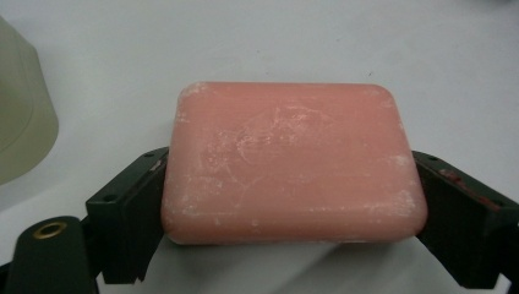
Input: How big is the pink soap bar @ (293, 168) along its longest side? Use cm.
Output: 7.0 centimetres
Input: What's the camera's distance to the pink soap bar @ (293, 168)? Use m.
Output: 0.072 metres
